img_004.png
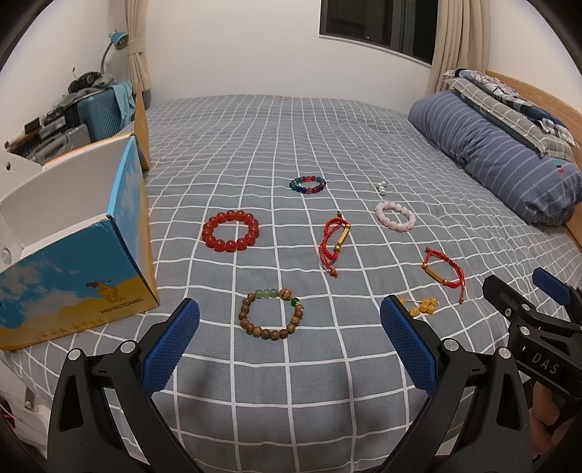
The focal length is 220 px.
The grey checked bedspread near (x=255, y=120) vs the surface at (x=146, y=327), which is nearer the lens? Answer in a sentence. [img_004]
The surface at (x=146, y=327) is closer to the camera.

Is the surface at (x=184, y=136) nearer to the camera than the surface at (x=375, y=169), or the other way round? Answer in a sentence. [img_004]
It's the surface at (x=375, y=169).

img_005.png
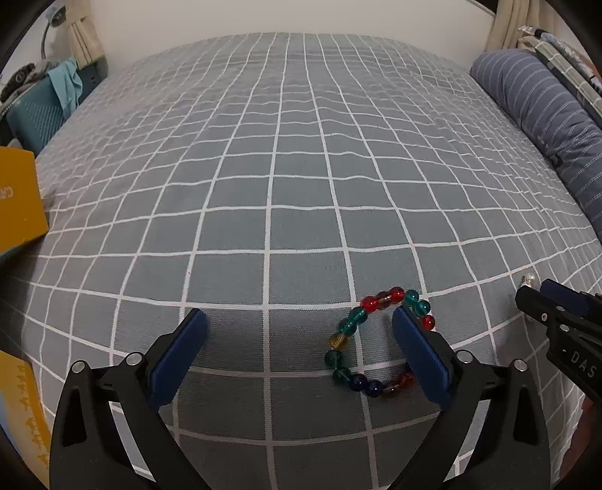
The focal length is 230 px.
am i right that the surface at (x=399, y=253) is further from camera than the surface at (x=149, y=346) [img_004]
Yes.

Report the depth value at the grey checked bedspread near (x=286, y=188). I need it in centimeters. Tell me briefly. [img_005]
Roughly 17.7 centimeters from the viewpoint.

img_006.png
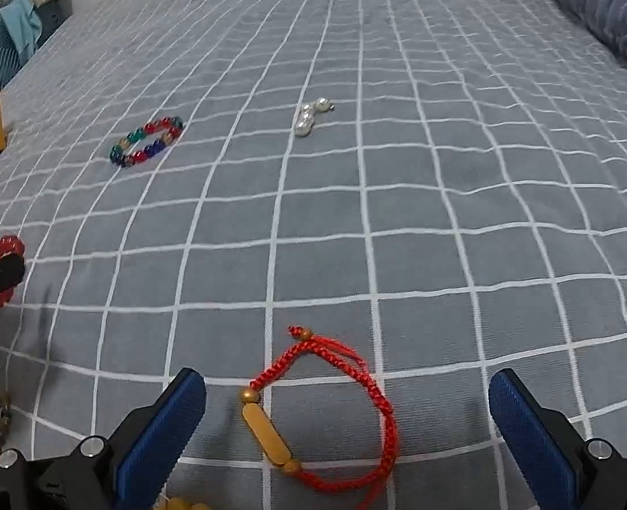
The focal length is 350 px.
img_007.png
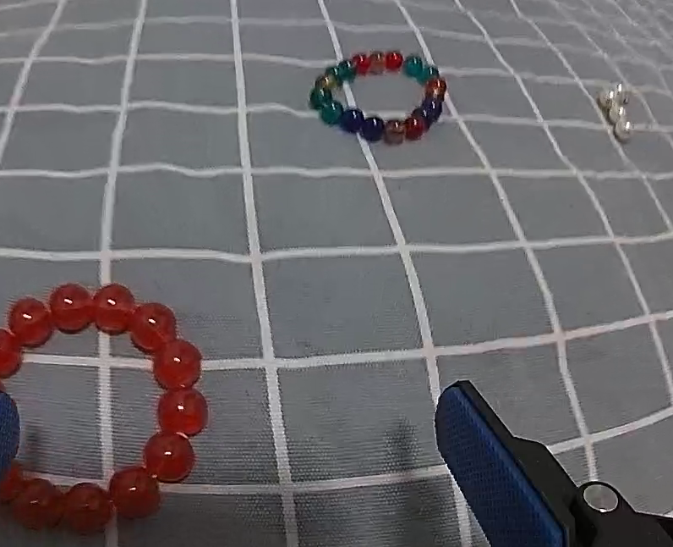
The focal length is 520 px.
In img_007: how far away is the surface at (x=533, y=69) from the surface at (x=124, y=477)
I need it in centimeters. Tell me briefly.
roughly 27.8 centimeters

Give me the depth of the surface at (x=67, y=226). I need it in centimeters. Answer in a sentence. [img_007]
It's about 15.6 centimeters away.

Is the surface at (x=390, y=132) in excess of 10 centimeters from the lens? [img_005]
Yes.

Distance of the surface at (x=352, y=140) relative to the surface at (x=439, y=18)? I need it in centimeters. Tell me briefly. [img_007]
About 13.7 centimeters apart.

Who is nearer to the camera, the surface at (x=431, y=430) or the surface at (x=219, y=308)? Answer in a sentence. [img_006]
The surface at (x=431, y=430) is closest.

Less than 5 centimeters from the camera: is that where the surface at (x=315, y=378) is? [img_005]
No.

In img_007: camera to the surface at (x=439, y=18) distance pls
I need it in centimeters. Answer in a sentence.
The depth is 28.0 centimeters.

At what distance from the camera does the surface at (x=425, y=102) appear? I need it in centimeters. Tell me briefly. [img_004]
Maybe 79.7 centimeters.

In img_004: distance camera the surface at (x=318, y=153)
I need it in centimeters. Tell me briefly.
Approximately 54.4 centimeters.

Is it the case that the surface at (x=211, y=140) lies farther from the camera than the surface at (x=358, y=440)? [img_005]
Yes.

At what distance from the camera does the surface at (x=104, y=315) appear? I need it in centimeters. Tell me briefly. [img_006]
Estimated at 17.3 centimeters.

